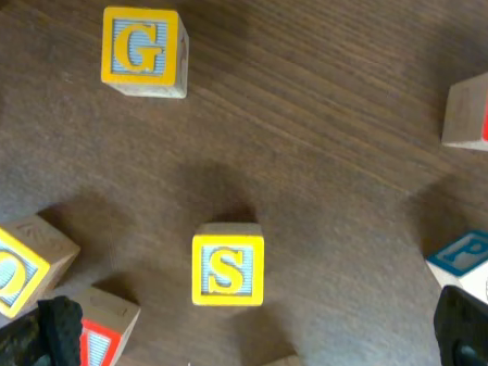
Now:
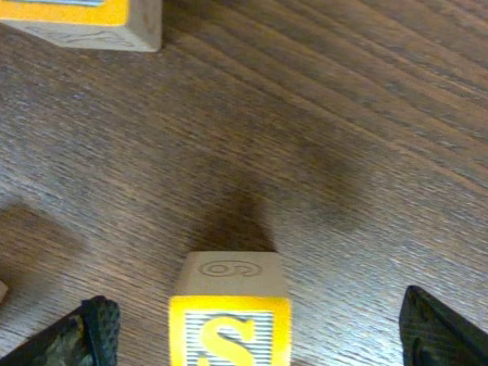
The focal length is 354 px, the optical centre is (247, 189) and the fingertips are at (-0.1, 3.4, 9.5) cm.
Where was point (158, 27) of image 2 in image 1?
[185, 84]
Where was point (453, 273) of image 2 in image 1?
[375, 238]
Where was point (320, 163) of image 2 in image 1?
[284, 166]
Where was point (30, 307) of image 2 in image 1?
[94, 263]
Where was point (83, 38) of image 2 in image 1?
[144, 91]
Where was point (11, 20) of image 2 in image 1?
[112, 82]
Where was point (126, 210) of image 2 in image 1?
[161, 196]
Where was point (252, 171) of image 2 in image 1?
[242, 171]
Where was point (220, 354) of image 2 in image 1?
[221, 274]
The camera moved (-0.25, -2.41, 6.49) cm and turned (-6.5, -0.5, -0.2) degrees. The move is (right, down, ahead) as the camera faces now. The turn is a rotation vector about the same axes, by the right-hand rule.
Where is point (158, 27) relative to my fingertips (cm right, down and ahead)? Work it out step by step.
Match in image 1: (185, 84)
Lens distortion: small
Corrected for the turn = (185, 84) rotated by (6.5, 0.5, 0.2) degrees = (186, 39)
Shift in x = 186 - 158 = 28 px
Pixels from centre = 186 - 247 = -61 px
Depth = (focal length × move right - pixels from centre × move ahead) / shift = (354 × (-0.25) - (-61) × 6.49) / 28 = (-88.5 - (-395.89)) / 28 = 307.39 / 28 = 11.0 cm
Right of the camera = (x - centre x) × depth / focal length = (158 - 247) × 11.0 / 354 = -2.8 cm
Down from the camera = (y - centre y) × depth / focal length = (27 - 189) × 11.0 / 354 = -5.0 cm
Offset = (right, down, depth) - fingertips = (-2.8, -5.0, 11.0) - (-0.1, 3.4, 9.5) = (-2.7, -8.4, 1.5) cm
Between the fingers? no
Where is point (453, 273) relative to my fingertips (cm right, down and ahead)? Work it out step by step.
Match in image 1: (375, 238)
Lens distortion: small
Corrected for the turn = (375, 238) rotated by (6.5, 0.5, 0.2) degrees = (377, 198)
Shift in x = 377 - 453 = -76 px
Pixels from centre = 377 - 247 = 130 px
Depth = (focal length × move right - pixels from centre × move ahead) / shift = (354 × (-0.25) - 130 × 6.49) / (-76) = (-88.5 - 843.7) / (-76) = -932.2 / (-76) = 12.3 cm
Right of the camera = (x - centre x) × depth / focal length = (453 - 247) × 12.3 / 354 = 7.2 cm
Down from the camera = (y - centre y) × depth / focal length = (273 - 189) × 12.3 / 354 = 2.9 cm
Offset = (right, down, depth) - fingertips = (7.2, 2.9, 12.3) - (-0.1, 3.4, 9.5) = (7.3, -0.5, 2.8) cm
Between the fingers? no
